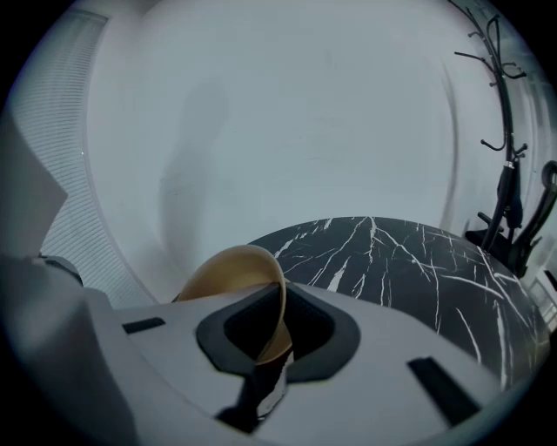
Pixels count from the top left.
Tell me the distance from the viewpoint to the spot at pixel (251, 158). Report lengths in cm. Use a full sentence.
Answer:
The distance between the lens and the spot at pixel (251, 158) is 50.4 centimetres.
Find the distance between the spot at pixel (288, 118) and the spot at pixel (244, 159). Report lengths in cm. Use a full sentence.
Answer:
The spot at pixel (244, 159) lies at a distance from the spot at pixel (288, 118) of about 24.2 centimetres.
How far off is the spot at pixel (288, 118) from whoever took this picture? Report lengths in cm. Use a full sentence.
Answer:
From the viewpoint of this photo, the spot at pixel (288, 118) is 42.4 centimetres away.
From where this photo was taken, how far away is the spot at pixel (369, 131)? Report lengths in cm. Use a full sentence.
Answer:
From the viewpoint of this photo, the spot at pixel (369, 131) is 40.1 centimetres away.
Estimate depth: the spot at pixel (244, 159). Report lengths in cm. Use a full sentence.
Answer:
The photo places the spot at pixel (244, 159) at a depth of 50.8 centimetres.
